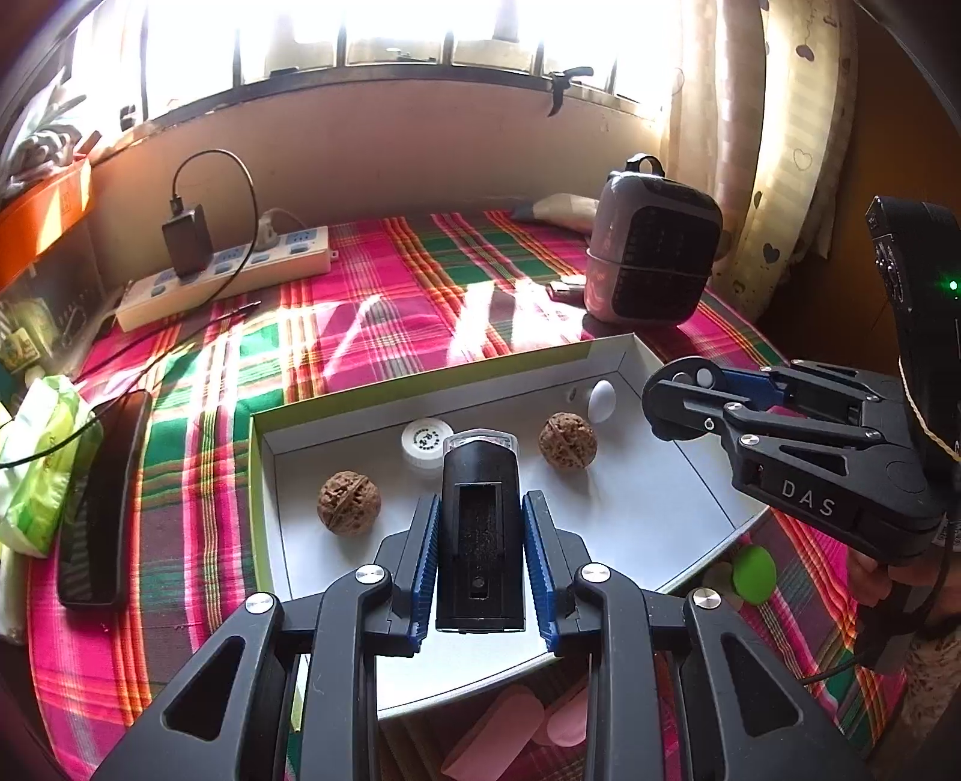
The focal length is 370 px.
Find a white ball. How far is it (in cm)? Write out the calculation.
Pixel: (602, 402)
Edges: (602, 379), (602, 421)
Size in the image = 421 - 379 = 42 px
True size ≈ 2.5 cm
Distance from the camera = focal length × true size / size in the image = 370 × 2.5 / 42 = 22.0 cm
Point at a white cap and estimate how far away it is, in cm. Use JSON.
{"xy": [421, 440], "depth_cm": 18.1}
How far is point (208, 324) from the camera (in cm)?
26.3
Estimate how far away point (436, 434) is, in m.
0.18
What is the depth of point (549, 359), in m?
0.22
